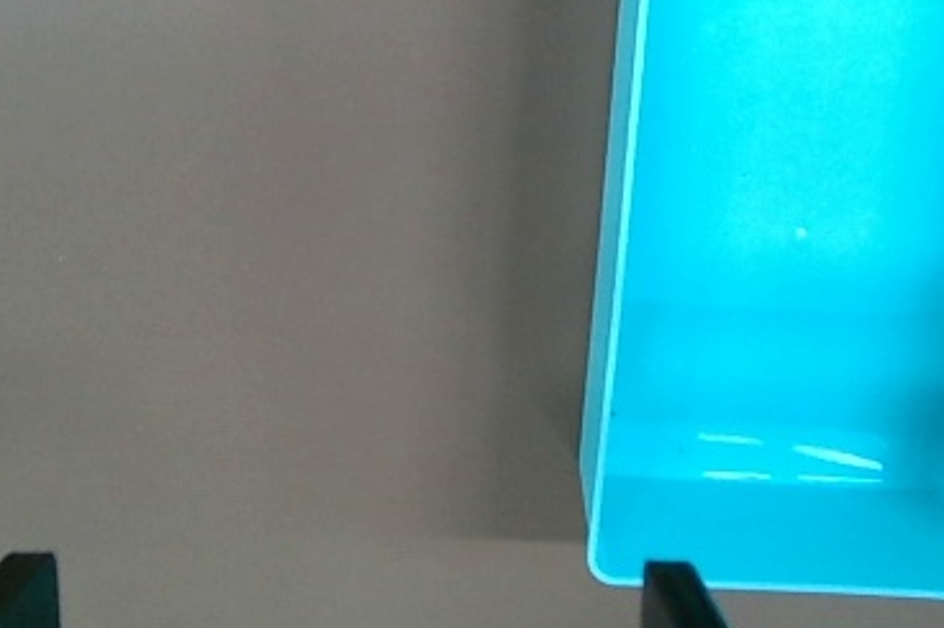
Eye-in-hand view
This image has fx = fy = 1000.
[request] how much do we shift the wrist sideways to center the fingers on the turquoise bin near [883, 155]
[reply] About 24.3cm right.
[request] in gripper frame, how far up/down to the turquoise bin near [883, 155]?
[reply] Go 5.2cm up.
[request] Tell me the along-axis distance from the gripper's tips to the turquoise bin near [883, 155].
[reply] Roughly 33.7cm.
